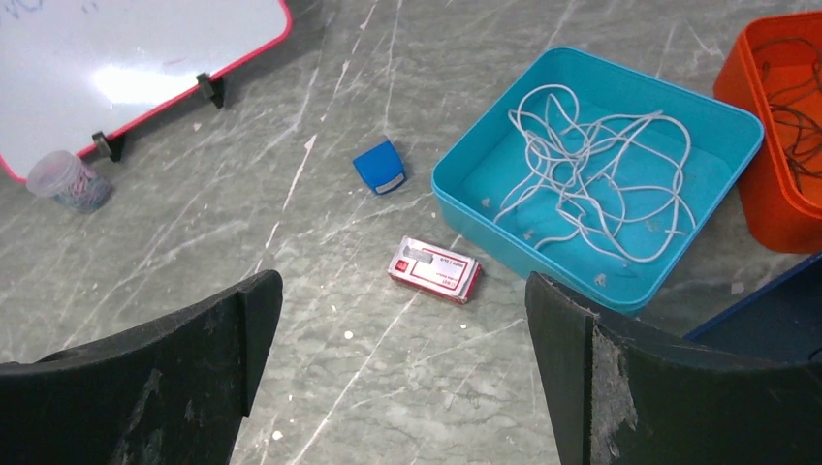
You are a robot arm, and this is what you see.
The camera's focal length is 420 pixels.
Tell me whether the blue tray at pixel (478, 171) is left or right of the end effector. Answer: right
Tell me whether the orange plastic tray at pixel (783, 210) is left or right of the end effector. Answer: right
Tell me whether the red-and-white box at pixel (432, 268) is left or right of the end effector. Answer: right
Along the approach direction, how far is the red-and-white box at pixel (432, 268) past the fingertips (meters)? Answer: 0.120 m
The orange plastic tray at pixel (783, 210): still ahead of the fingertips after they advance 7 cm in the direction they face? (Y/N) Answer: Y
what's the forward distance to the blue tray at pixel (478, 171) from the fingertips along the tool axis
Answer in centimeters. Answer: 21.8 cm
